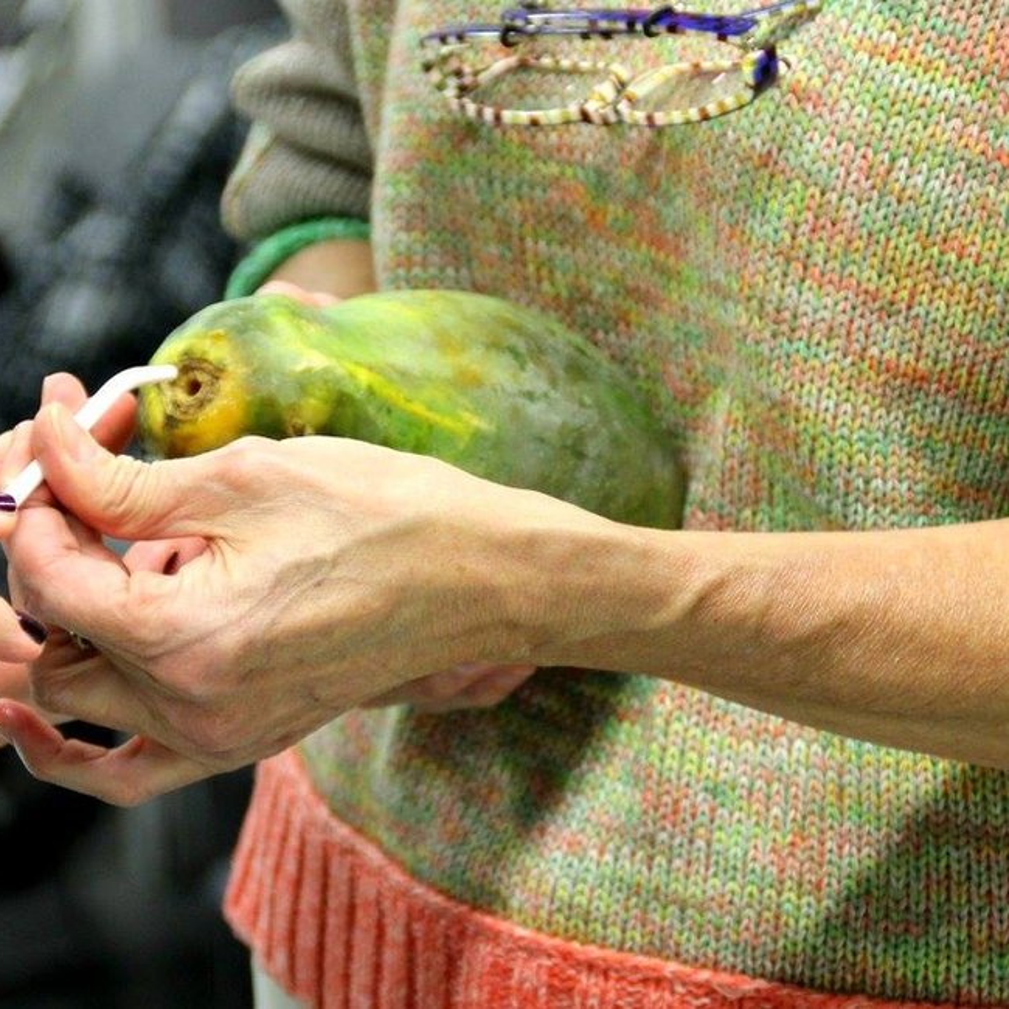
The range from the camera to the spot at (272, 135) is 36.1 inches.
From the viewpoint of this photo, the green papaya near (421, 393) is 28.8 inches away.
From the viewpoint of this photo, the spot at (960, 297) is 28.6 inches away.
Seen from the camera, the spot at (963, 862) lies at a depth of 30.1 inches.
